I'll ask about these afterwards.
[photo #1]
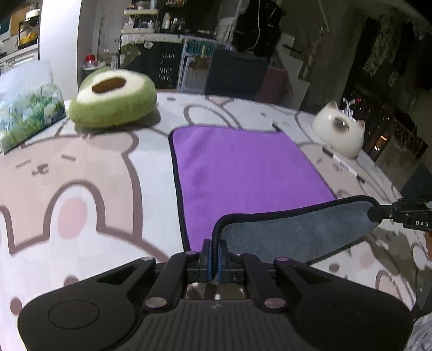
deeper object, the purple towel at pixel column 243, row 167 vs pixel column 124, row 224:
purple towel at pixel column 243, row 167
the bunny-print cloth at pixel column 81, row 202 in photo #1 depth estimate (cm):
21.5
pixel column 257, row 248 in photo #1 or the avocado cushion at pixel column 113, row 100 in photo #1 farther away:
avocado cushion at pixel column 113, row 100 in photo #1
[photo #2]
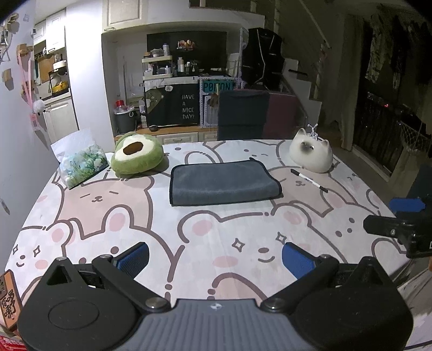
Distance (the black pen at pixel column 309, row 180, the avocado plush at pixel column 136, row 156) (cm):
54.5
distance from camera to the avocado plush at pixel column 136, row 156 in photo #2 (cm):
55.4
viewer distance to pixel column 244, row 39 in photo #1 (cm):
146.2
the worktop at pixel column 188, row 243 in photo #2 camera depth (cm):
41.7
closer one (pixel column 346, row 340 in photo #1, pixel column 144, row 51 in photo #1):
pixel column 346, row 340 in photo #1
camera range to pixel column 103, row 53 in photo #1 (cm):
152.9
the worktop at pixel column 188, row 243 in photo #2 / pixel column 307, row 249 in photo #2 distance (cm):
26.1
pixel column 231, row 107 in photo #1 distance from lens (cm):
50.8
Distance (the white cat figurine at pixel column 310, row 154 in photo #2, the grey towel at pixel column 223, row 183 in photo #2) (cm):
33.1
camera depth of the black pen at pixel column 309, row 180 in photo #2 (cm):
60.6
